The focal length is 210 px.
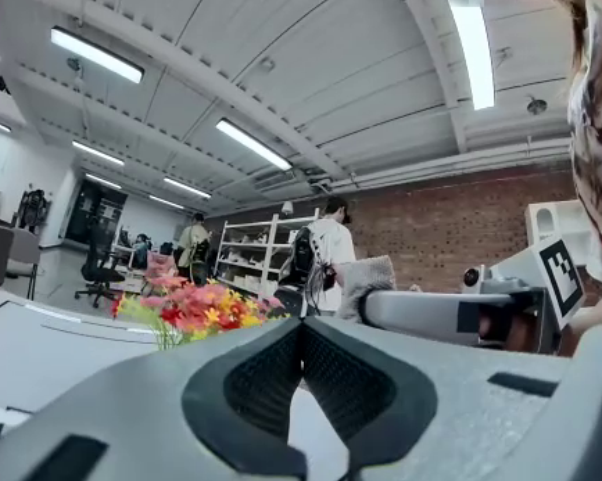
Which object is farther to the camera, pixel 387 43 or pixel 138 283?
pixel 138 283

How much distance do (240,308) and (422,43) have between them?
7.429 ft

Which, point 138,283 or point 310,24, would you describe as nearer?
point 310,24

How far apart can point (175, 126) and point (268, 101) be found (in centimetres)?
184.8

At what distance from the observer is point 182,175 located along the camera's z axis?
4.907m

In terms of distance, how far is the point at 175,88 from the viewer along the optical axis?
2.033 metres

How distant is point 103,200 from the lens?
414.5 centimetres

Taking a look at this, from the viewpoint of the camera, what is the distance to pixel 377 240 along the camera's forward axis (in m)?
3.101

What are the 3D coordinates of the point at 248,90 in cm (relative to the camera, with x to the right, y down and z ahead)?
(-62.0, -176.2, 206.5)

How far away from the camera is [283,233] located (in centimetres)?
421.1

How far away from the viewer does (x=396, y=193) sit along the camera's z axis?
3.023 meters

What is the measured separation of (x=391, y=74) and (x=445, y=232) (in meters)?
2.025

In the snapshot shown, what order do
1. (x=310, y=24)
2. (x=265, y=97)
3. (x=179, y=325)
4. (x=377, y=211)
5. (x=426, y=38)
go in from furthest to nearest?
1. (x=377, y=211)
2. (x=265, y=97)
3. (x=310, y=24)
4. (x=426, y=38)
5. (x=179, y=325)

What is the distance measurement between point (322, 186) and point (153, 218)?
4735mm

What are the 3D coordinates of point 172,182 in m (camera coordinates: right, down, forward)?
(-3.043, -1.321, 4.356)

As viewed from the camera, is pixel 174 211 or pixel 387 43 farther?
pixel 174 211

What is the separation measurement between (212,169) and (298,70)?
332.1 cm

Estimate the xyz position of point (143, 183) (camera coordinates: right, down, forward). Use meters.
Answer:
(-4.248, -1.435, 4.701)

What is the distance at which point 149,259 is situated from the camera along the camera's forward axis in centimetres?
380.1

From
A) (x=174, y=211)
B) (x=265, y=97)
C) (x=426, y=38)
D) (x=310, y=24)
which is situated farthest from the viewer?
(x=174, y=211)

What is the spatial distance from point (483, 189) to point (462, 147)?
0.610 m

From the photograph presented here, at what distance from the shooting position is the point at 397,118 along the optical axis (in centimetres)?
215.6

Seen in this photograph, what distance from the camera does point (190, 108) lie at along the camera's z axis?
2.438 metres
